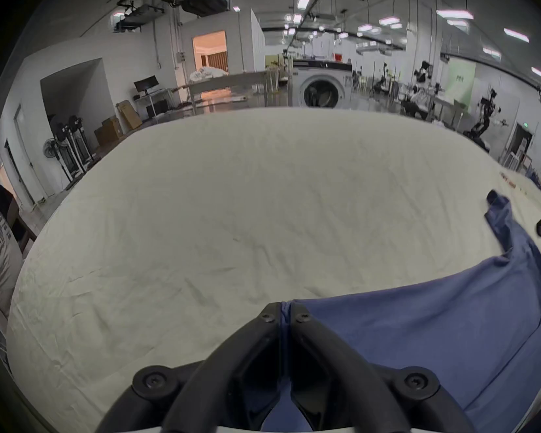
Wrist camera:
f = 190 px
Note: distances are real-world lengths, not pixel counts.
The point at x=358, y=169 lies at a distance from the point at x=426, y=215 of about 157 mm.
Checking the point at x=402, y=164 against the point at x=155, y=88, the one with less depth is the point at x=402, y=164.
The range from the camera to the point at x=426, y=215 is 233 mm.
